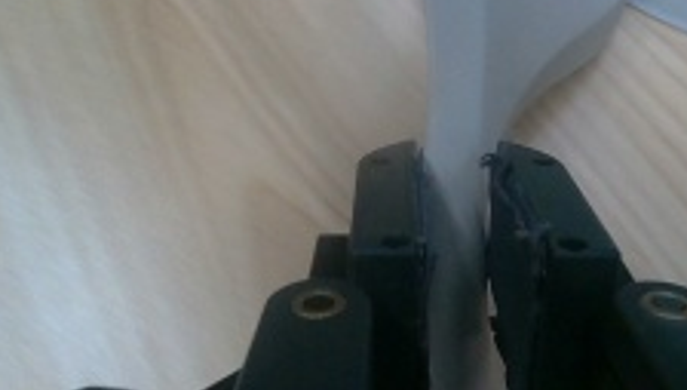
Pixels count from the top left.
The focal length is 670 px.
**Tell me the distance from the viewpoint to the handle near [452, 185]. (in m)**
It's about 0.097 m away.

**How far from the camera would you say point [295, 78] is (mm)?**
Approximately 149 mm.

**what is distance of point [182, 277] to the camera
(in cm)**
The camera is 13.2 cm from point [182, 277].

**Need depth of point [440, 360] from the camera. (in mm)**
Roughly 92 mm.

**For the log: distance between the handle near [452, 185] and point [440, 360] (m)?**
Approximately 0.025 m.

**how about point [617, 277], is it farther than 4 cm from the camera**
Yep

